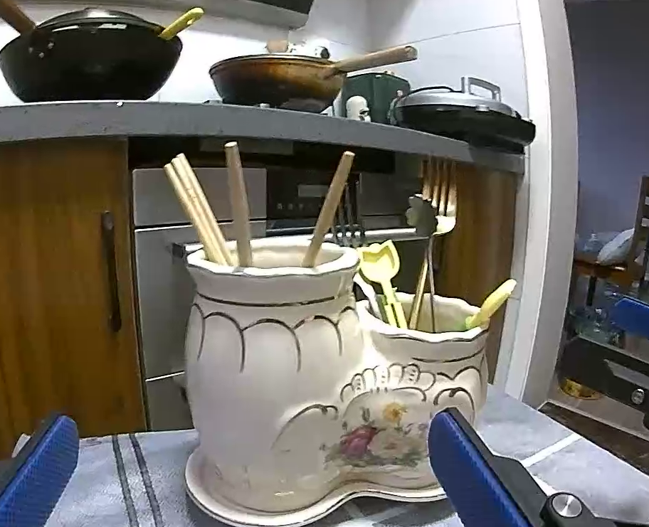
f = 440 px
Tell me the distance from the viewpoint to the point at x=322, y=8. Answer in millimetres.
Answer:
1324 millimetres
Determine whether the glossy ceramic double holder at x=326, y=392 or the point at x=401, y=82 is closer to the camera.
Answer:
the glossy ceramic double holder at x=326, y=392
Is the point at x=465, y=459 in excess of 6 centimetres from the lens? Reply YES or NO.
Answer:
YES
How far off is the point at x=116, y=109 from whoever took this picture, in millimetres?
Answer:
449 millimetres
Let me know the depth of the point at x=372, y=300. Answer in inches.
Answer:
10.5 inches
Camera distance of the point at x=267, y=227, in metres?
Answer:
0.645 metres
